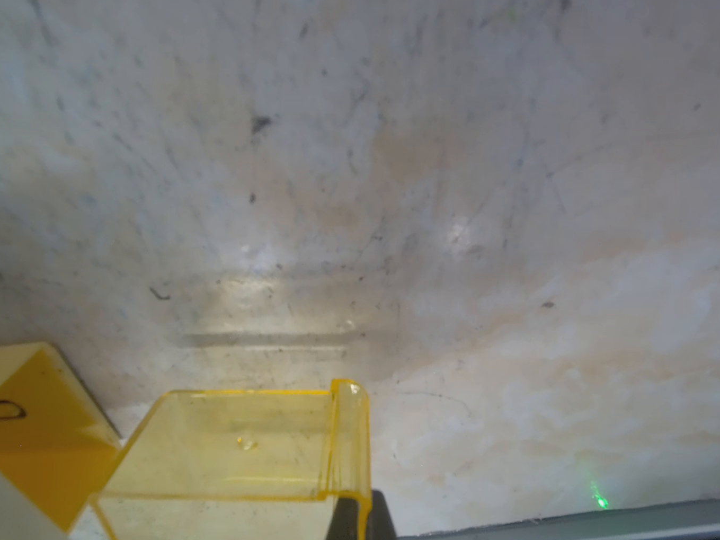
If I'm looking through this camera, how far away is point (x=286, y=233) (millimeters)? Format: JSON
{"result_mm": 84}
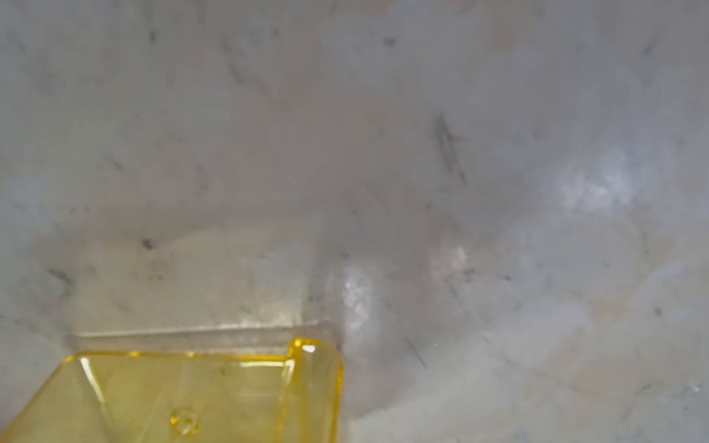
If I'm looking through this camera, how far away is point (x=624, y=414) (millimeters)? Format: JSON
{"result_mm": 102}
